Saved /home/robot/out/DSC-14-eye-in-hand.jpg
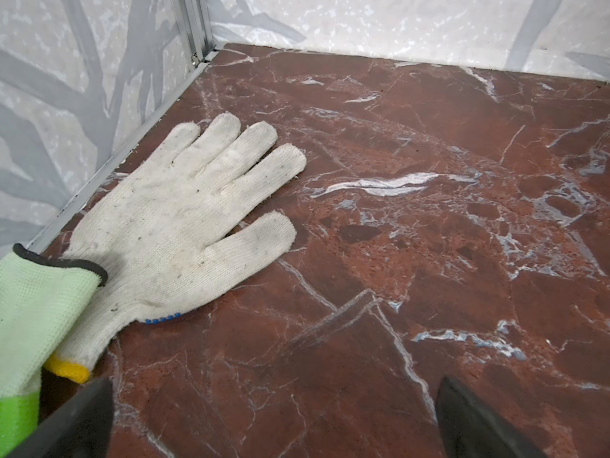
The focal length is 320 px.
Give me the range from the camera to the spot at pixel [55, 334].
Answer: It's 15 centimeters away.
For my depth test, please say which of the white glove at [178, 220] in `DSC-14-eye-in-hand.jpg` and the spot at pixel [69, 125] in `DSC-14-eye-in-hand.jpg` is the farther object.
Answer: I'd go with the spot at pixel [69, 125] in `DSC-14-eye-in-hand.jpg`.
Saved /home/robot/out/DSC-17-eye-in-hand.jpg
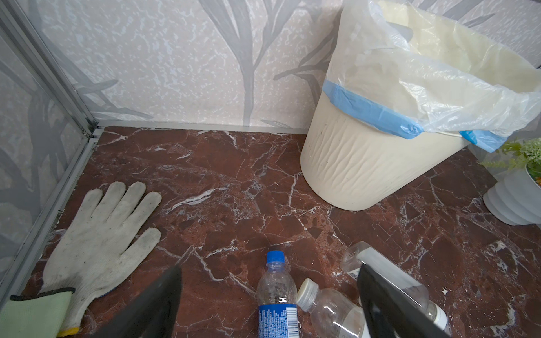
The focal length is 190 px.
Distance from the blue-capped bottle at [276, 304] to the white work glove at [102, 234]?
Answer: I get 30 centimeters.
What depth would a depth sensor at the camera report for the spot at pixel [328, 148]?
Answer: Approximately 35 centimeters.
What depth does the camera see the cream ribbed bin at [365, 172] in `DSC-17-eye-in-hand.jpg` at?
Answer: Roughly 32 centimeters from the viewpoint.
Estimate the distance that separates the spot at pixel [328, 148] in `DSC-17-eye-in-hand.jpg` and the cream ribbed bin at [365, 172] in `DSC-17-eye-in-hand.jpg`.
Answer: Roughly 7 centimeters in a straight line.
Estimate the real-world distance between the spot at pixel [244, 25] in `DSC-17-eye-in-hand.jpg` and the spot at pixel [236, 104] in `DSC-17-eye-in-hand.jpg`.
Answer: Close to 17 centimeters.
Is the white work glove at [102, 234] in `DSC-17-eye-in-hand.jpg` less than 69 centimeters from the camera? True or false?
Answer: True.
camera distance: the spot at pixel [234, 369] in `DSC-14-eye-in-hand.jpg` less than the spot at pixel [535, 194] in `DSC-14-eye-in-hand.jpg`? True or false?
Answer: True.
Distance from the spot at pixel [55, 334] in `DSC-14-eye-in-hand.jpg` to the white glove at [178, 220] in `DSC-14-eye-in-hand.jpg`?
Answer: It's about 9 centimeters.
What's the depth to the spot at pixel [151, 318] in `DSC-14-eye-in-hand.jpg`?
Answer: Roughly 18 centimeters from the viewpoint.
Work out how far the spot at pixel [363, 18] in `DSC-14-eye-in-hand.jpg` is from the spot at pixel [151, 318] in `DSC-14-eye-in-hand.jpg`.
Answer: About 38 centimeters.
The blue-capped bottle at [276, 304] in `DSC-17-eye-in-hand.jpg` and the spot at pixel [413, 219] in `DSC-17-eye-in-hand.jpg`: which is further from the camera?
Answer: Farther: the spot at pixel [413, 219] in `DSC-17-eye-in-hand.jpg`
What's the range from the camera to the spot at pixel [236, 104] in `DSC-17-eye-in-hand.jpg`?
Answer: It's about 50 centimeters away.
